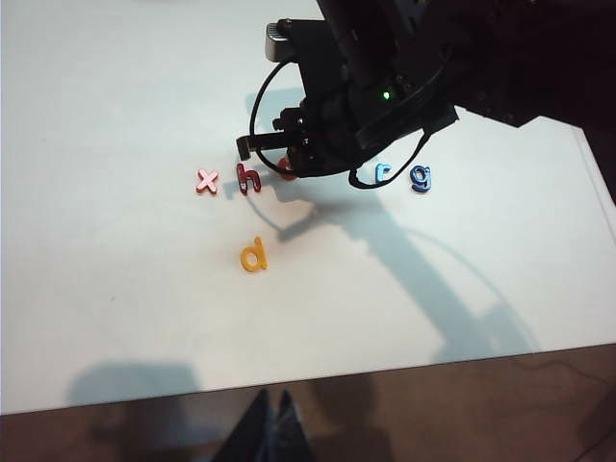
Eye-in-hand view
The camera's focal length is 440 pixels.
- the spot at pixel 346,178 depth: 48.0 centimeters
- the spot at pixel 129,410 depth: 104.5 centimeters
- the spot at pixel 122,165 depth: 42.1 centimeters
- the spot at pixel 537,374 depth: 132.7 centimeters
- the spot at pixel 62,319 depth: 36.0 centimeters
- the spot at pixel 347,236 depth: 45.4 centimeters
